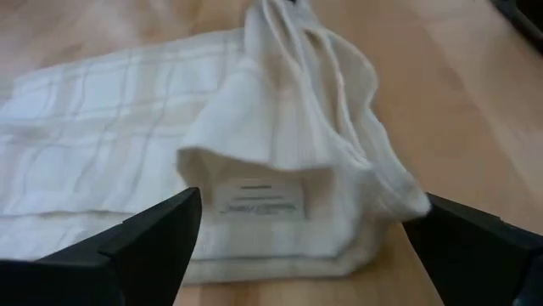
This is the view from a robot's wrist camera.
In which lateral direction, left or right, does the small tag at (258, 200) sit relative to the gripper?
Left
